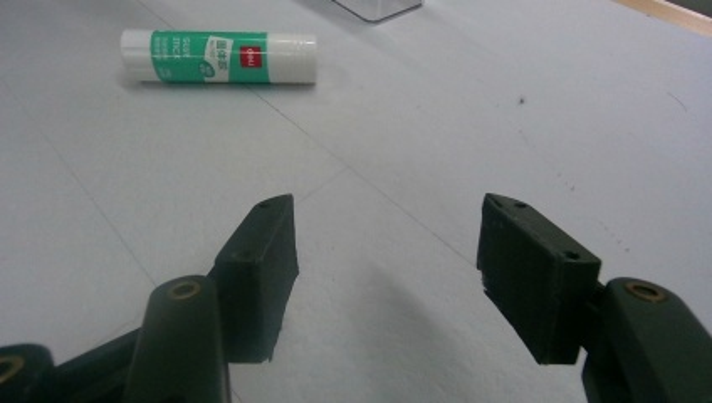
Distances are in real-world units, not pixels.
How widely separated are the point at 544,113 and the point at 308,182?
14.4cm

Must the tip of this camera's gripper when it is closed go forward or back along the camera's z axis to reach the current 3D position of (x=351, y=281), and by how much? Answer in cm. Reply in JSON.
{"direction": "forward", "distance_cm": 2.7}

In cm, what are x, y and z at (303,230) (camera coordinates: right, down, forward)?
(-2.1, 1.2, 15.1)

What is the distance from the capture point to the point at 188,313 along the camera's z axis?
2.39 inches

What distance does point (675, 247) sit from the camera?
0.162 m

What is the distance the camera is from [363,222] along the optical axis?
0.510ft

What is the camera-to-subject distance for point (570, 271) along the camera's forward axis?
6.6cm

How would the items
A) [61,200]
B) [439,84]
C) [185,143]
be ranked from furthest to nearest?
[439,84] > [185,143] > [61,200]

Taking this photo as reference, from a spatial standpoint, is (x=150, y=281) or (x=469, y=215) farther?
(x=469, y=215)

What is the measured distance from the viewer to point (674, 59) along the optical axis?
0.257m

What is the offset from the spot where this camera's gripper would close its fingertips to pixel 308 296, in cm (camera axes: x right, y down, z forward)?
(-2.6, 2.9, 2.2)

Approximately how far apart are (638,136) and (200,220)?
0.234 metres

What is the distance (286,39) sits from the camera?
0.187m

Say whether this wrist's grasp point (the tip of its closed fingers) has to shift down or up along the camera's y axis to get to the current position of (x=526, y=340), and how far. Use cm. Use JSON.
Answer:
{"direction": "down", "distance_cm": 2.3}

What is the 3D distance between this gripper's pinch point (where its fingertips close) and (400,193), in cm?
5.6

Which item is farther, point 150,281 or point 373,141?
point 373,141

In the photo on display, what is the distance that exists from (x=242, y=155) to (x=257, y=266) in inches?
4.45

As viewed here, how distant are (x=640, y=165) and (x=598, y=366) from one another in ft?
0.572

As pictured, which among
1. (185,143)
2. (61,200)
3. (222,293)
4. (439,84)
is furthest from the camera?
(439,84)

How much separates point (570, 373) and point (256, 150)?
0.512ft

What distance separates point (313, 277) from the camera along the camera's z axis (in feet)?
0.455

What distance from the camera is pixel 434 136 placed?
0.190 meters

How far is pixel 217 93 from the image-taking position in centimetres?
19.6

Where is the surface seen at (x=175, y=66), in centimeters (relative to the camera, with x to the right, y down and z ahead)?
(-9.1, -6.8, 18.3)

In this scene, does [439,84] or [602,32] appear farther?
[602,32]

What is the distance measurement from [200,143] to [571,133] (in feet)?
0.643

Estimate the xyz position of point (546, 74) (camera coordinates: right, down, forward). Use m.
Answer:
(0.122, -0.081, 0.232)
